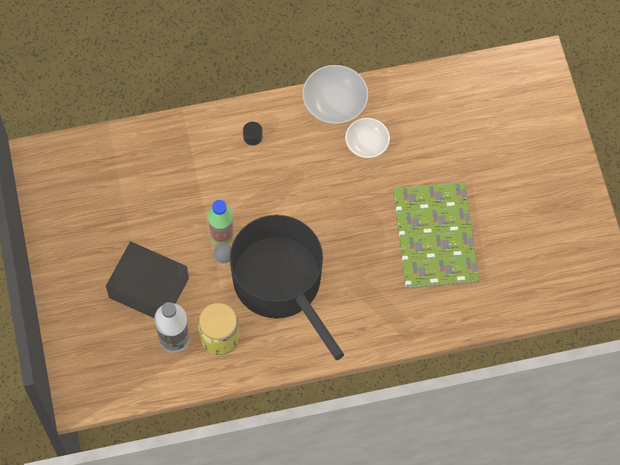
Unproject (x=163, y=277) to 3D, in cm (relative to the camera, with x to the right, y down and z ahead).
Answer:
(-31.4, 9.8, 361.2)

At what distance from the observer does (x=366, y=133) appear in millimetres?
3831

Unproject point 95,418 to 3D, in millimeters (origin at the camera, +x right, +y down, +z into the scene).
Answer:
(-456, 395, 3570)

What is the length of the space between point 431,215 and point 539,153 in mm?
299

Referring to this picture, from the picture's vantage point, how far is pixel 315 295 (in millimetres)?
3666

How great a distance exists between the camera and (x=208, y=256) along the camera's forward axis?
3.715m

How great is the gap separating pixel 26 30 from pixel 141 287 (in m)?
1.312

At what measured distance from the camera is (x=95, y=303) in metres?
3.669

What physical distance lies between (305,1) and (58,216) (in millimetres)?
1250

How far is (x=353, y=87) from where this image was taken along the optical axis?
386.6 centimetres

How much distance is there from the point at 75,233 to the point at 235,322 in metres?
0.451

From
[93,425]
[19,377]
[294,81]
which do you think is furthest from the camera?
[294,81]

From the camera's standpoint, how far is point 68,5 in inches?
184.19

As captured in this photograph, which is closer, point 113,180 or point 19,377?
point 113,180

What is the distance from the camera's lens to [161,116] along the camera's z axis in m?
3.846

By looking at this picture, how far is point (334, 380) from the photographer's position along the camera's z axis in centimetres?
426.7

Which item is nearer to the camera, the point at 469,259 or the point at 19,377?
the point at 469,259
